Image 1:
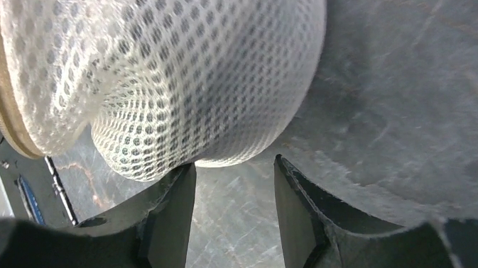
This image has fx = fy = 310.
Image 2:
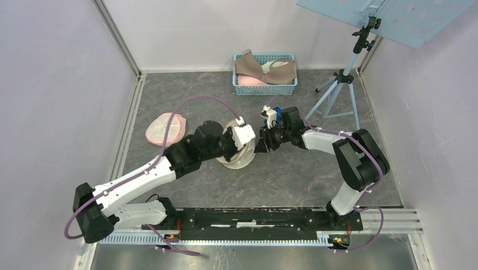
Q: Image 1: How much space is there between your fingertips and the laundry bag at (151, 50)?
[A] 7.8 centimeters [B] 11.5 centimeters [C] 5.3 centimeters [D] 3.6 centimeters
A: [A] 7.8 centimeters
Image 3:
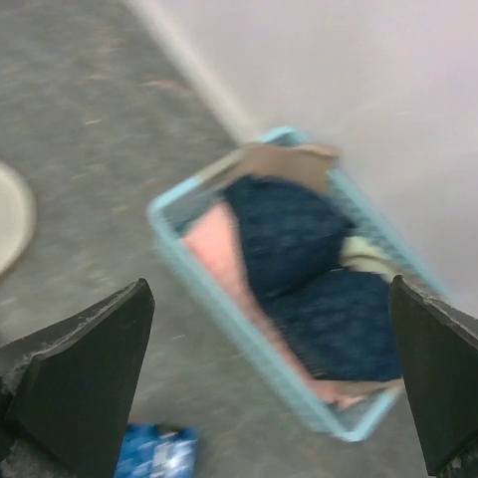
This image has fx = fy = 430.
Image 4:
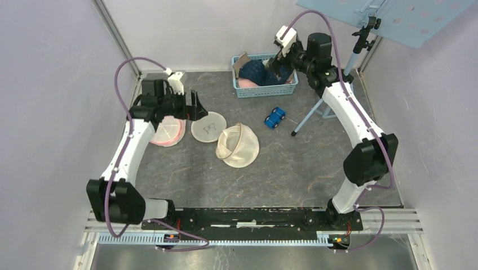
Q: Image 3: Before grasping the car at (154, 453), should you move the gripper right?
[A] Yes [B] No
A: [B] No
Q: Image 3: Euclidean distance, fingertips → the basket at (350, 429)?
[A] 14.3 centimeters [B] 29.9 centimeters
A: [B] 29.9 centimeters
